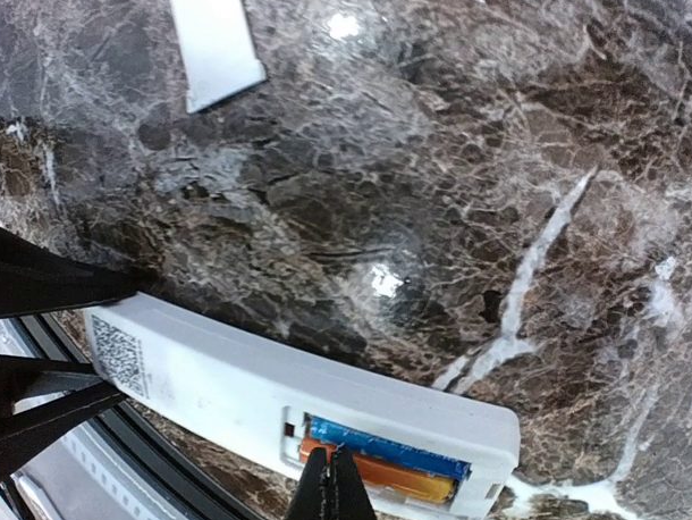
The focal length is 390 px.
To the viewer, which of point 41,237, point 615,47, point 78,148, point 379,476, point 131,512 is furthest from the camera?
point 131,512

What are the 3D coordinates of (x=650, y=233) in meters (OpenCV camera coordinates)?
(0.072, -0.006, 0.072)

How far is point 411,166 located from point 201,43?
0.07 meters

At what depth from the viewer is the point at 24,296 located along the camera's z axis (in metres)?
0.09

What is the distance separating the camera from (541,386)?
0.299ft

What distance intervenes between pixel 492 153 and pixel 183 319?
101 mm

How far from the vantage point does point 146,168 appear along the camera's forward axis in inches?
4.65

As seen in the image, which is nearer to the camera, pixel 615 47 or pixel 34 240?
pixel 615 47

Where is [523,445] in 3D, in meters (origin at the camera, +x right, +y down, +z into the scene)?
(0.052, 0.054, 0.097)

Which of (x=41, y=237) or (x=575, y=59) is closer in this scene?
(x=575, y=59)

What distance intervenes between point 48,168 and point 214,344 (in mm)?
127

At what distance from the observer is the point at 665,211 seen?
7.0 centimetres

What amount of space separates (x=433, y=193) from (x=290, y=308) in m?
0.05

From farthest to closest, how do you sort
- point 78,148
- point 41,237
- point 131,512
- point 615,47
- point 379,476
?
point 131,512 > point 41,237 > point 78,148 > point 379,476 > point 615,47

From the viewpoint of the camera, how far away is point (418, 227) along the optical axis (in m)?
0.09

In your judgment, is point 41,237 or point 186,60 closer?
point 186,60

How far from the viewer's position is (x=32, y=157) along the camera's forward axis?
14.5 centimetres

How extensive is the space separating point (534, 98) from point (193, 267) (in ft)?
0.36

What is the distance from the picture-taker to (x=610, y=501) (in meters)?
0.09

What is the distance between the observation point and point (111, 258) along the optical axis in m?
0.14

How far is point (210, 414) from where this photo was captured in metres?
0.11

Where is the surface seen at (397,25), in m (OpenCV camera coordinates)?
(0.013, -0.056, 0.081)

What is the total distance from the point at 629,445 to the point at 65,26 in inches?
10.31
